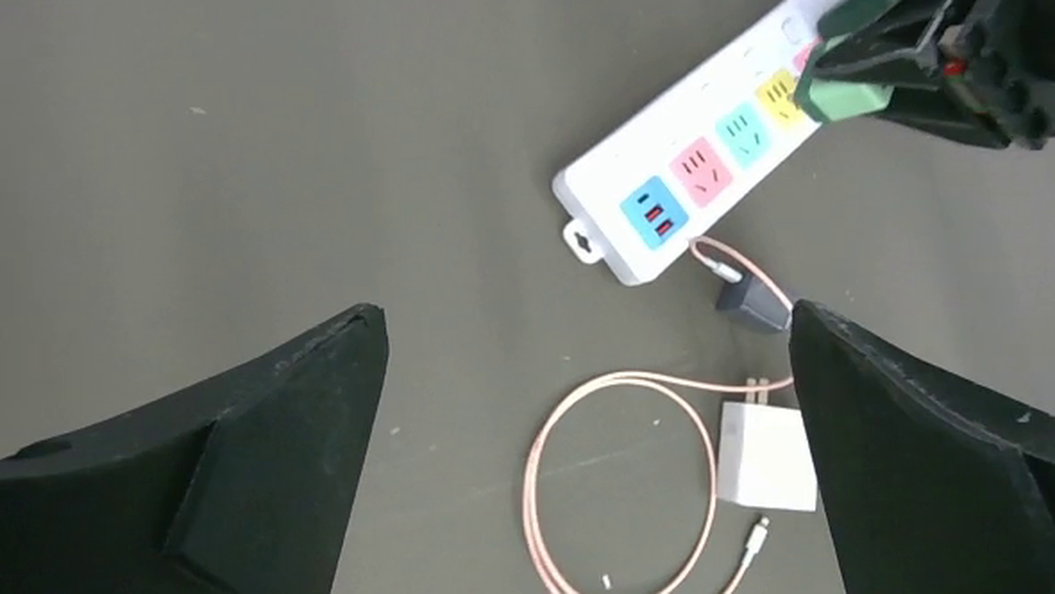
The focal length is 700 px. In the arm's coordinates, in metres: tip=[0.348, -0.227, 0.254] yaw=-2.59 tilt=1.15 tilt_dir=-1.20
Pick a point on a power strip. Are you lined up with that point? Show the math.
Power strip: pixel (653, 185)
Where the gripper would land if lowered vertically: (416, 369)
Error right in the image ≈ 0.124 m
Error up in the image ≈ 0.106 m
Image right, in the arm's axes = (cos(yaw), sin(yaw)) = (cos(-2.59), sin(-2.59)) = (-0.852, -0.524)
Image up, in the arm's axes = (-sin(yaw), cos(yaw)) = (0.524, -0.852)
Move = error right · image right + error up · image up = 0.124 · (-0.852, -0.524) + 0.106 · (0.524, -0.852) = (-0.050, -0.155) m
Target = tip + move = (0.348, -0.227) + (-0.050, -0.155) = (0.298, -0.382) m
Distance to move = √((-0.050)² + (-0.155)²) = 0.163 m
Lined up (within 0.02 m)? 0.163 ≥ 0.02, so no
